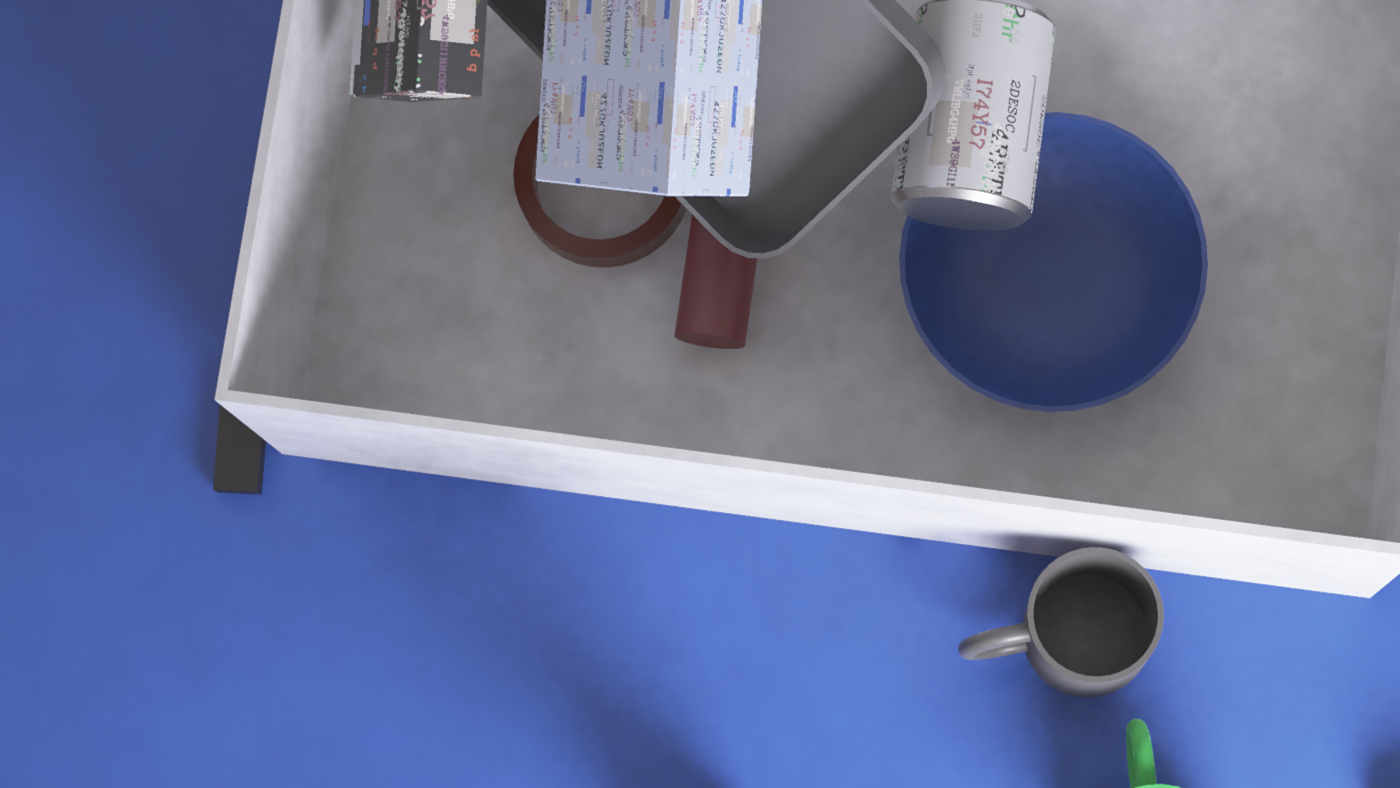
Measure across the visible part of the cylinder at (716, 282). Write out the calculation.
Actual size ≈ 3.8 cm
Edge pixels: (683, 278), (752, 288)
Apparent size = √((752 - 683)² + (288 - 278)²) = 70 px
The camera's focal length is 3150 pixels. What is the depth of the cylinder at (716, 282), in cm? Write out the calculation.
Distance = focal length · actual size / apparent size = 3150 · 3.8 / 70 = 171.0 cm
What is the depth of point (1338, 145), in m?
1.74
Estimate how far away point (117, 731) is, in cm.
172.8
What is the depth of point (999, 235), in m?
1.74
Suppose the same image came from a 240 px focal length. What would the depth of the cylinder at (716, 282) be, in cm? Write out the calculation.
Distance = focal length · actual size / apparent size = 240 · 3.8 / 70 = 13.0 cm
